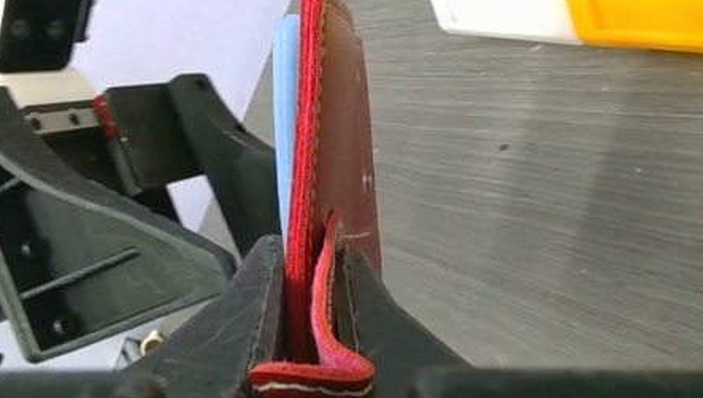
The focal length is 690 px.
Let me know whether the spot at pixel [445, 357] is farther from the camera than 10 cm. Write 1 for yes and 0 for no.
0
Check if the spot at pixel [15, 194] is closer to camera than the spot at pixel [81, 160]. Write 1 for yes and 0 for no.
1
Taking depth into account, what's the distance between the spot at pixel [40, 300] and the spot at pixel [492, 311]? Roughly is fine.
distance from the spot at pixel [40, 300] to the spot at pixel [492, 311] is roughly 23 cm
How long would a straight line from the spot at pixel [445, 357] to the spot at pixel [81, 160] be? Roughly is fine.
In the real scene, the spot at pixel [445, 357] and the spot at pixel [81, 160] are separated by 25 cm, point to point.
